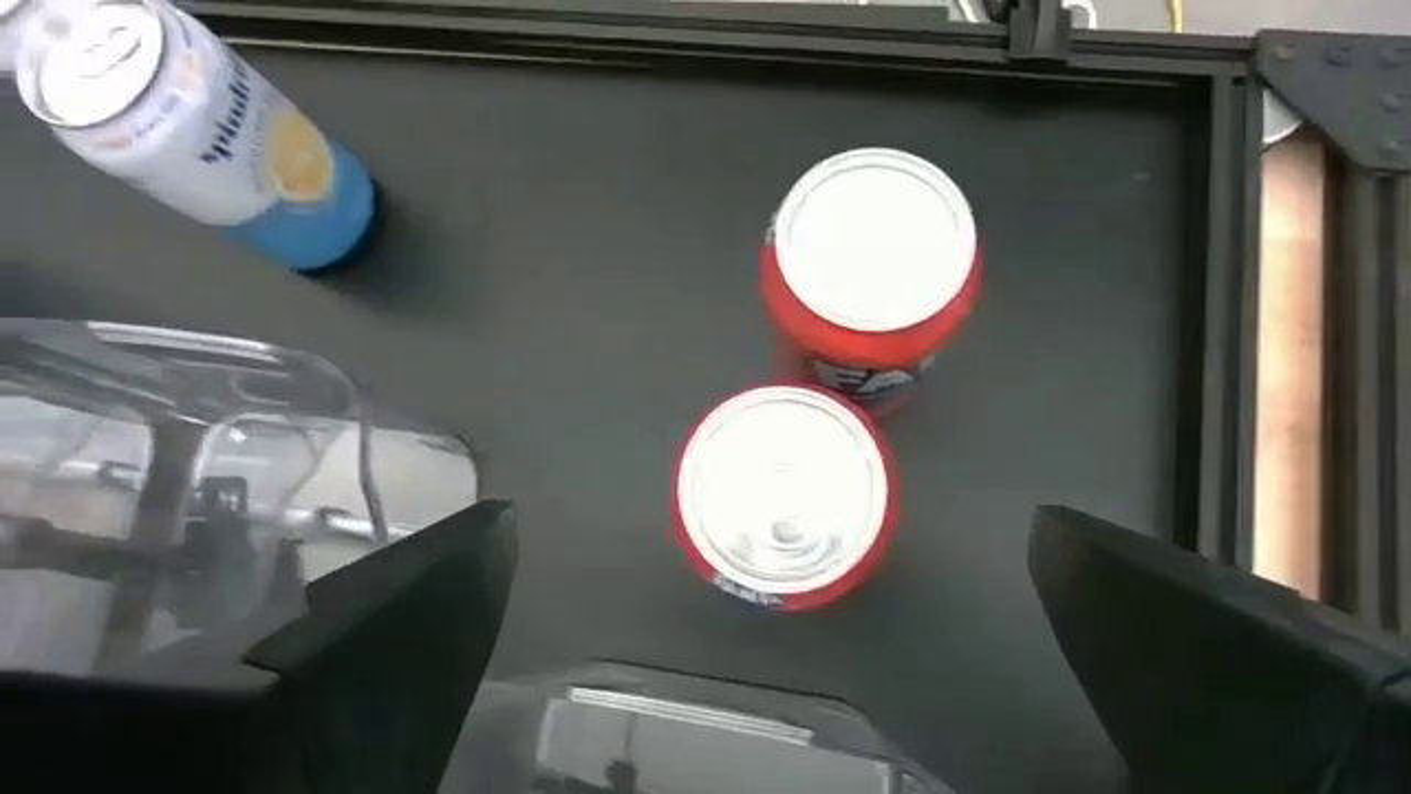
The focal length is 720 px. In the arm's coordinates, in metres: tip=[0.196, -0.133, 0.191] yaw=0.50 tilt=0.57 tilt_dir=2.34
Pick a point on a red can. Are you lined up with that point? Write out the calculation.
Red can: at (869, 263)
Going straight down, the gripper lands at: (798, 528)
Error right in the image ≈ 0.021 m
Error up in the image ≈ 0.074 m
Image right, in the arm's axes = (cos(yaw), sin(yaw)) = (cos(0.50), sin(0.50)) = (0.878, 0.479)
Image up, in the arm's axes = (-sin(yaw), cos(yaw)) = (-0.479, 0.878)
Move = error right × image right + error up × image up = 0.021 × (0.878, 0.479) + 0.074 × (-0.479, 0.878) = (-0.017, 0.075) m
Target = tip + move = (0.196, -0.133) + (-0.017, 0.075) = (0.179, -0.058) m
Distance to move = √((-0.017)² + 0.075²) = 0.077 m
Lined up (within 0.02 m)? 0.077 ≥ 0.02, so no
